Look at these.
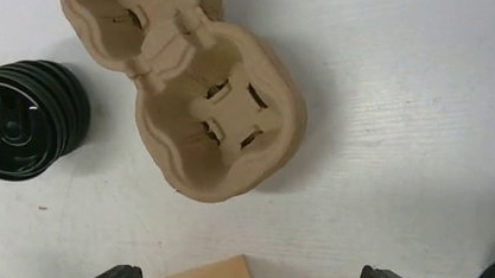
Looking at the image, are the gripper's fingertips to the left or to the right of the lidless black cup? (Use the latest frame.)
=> right
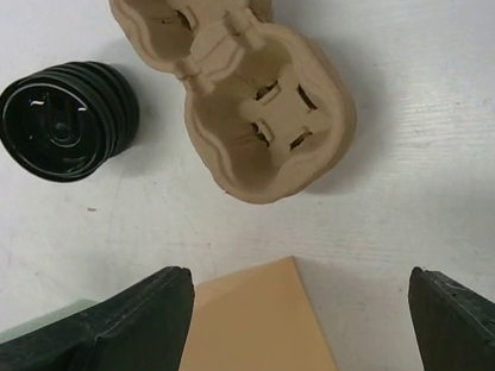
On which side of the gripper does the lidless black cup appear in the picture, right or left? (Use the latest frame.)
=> left
